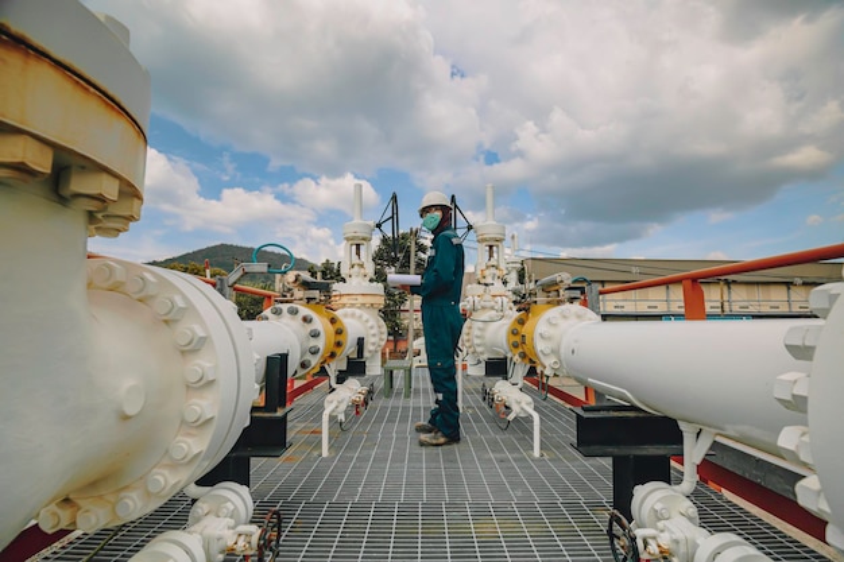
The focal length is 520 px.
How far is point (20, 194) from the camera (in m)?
1.14
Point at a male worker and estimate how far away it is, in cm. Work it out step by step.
Location: (441, 318)
Endpoints: (438, 192), (441, 442)
Span in the image = sqrt((441 - 438)^2 + (442 - 192)^2) = 250 px
Physical span: about 193.0 cm
Depth = focal length * physical span / span in the image = 520 * 193.0 / 250 = 401.4 cm
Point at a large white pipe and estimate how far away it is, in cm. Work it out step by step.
Location: (692, 371)
Endpoints: (562, 347), (805, 417)
Span in the image = sqrt((805 - 562)^2 + (417 - 347)^2) = 253 px
Physical span: about 76.9 cm
Depth = focal length * physical span / span in the image = 520 * 76.9 / 253 = 158.1 cm
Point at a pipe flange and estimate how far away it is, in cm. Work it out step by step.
Location: (201, 391)
Endpoints: (134, 518), (201, 283)
Span in the image = sqrt((201 - 134)^2 + (518 - 283)^2) = 244 px
Physical span: about 68.7 cm
Depth = focal length * physical span / span in the image = 520 * 68.7 / 244 = 146.4 cm
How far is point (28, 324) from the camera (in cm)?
115.7
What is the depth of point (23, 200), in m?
1.15
